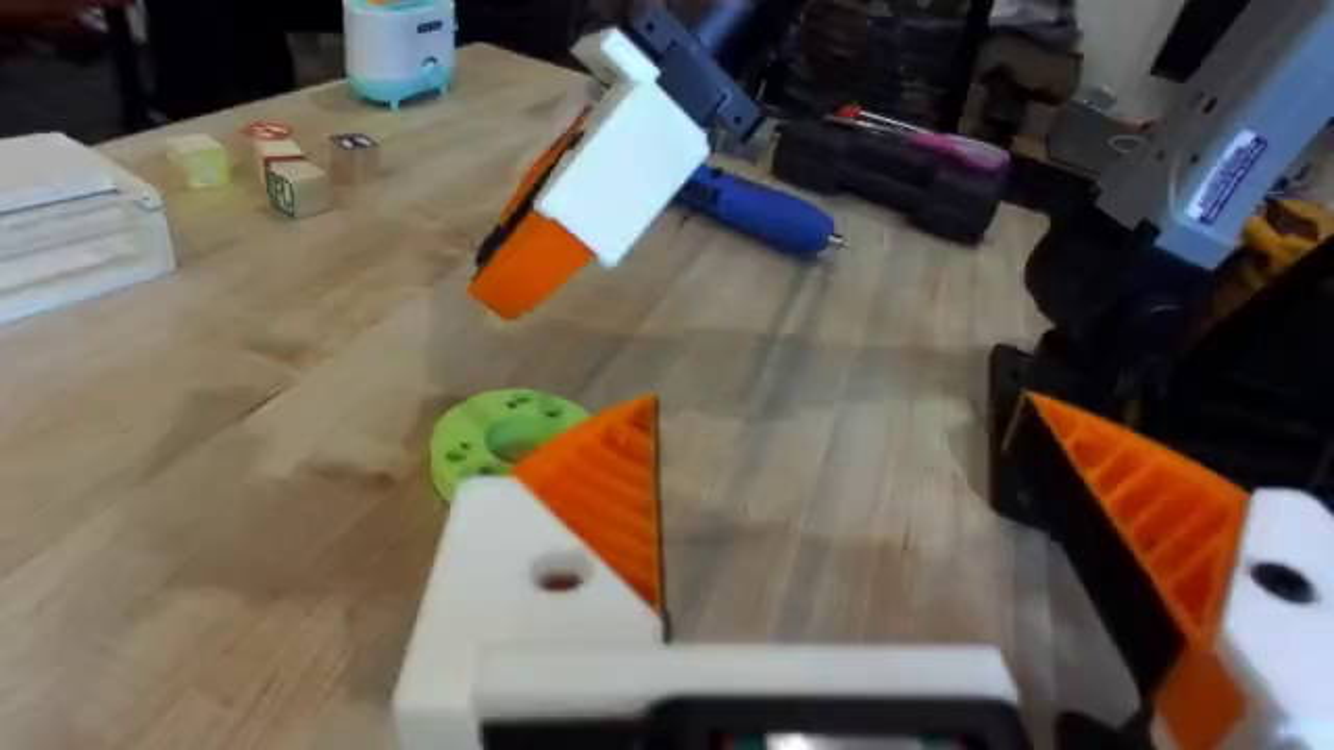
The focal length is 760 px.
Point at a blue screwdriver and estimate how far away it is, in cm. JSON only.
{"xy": [757, 209], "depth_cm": 65.8}
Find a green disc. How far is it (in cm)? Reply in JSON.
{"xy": [503, 423], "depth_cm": 39.3}
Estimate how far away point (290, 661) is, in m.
0.29
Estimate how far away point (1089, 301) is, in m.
0.43
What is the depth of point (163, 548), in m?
0.31
